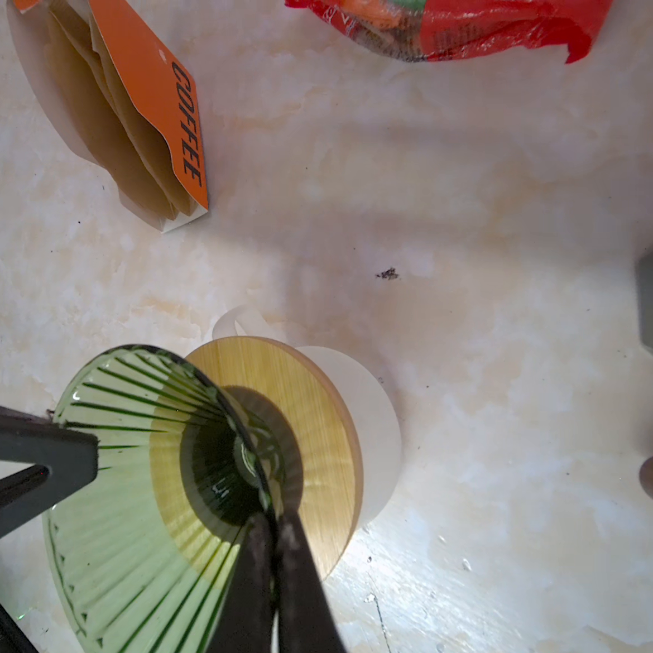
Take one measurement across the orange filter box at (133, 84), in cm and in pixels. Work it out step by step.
Actual size ≈ 9.8 cm
Edges: (66, 144), (171, 52)
Apparent size = √((171 − 66)² + (144 − 52)²) = 140 px
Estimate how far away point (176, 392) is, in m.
0.14
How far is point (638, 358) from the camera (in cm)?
17.1
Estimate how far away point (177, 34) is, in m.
0.31
